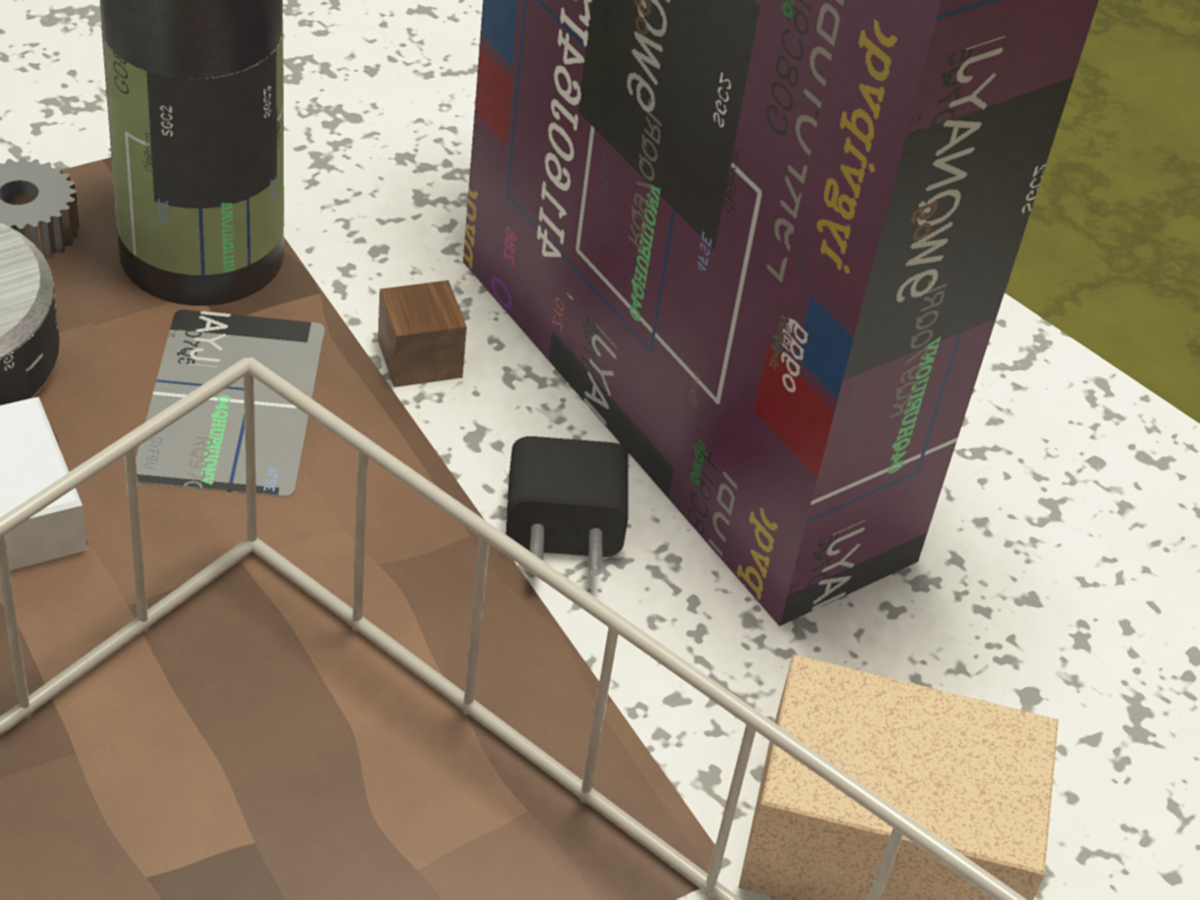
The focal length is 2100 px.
**What depth would a depth sensor at the camera report for the cube located at (421, 333)? No need to be exact. Say it as you would aloud.**
seventy-two centimetres

**Give the range difference of point (1153, 59) relative to the gear located at (39, 204). No need to be exact. Say it as you would aloud.**
one hundred forty-four centimetres

**Is point (667, 292) more remote from the camera than point (92, 35)?**
no

**So how far away from us is the card located at (219, 422) in this picture? No need to be exact. Say it as you would aloud.**
seventy-two centimetres

